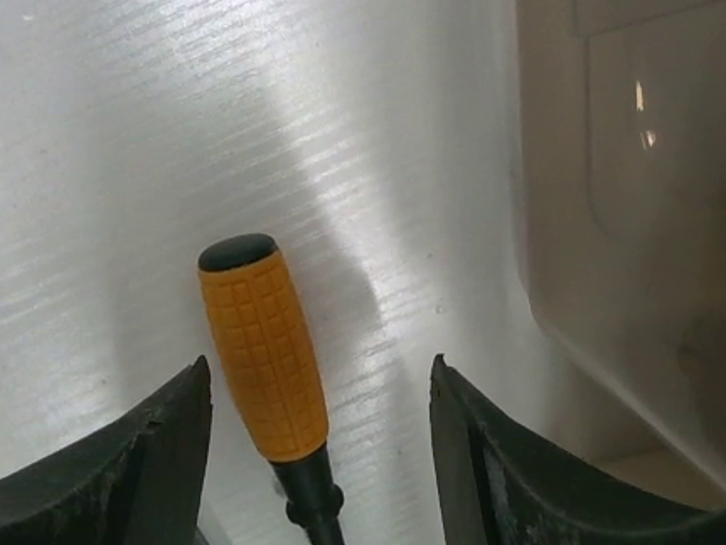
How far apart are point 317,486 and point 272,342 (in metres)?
0.047

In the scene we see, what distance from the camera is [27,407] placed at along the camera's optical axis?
16.1cm

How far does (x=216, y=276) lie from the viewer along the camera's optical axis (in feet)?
0.482

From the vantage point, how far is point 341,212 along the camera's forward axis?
17.0 centimetres

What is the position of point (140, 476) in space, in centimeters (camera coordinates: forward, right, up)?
(9.5, -3.3, -3.0)

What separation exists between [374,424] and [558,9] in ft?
0.381

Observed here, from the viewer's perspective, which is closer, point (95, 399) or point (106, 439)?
point (106, 439)

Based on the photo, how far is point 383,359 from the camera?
18.1cm

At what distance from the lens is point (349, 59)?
0.162m

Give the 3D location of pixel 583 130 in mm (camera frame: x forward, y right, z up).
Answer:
(164, 54, 35)

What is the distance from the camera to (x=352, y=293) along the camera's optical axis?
0.175 meters

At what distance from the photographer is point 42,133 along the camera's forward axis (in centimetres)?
14.9

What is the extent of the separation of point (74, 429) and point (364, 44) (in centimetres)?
12.1

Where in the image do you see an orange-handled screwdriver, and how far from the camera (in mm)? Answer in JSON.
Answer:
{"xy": [261, 350], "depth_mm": 150}

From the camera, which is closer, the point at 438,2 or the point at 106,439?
the point at 106,439

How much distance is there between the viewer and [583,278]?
176mm

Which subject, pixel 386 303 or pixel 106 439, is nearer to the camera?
pixel 106 439

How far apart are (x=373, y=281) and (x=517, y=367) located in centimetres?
5.2
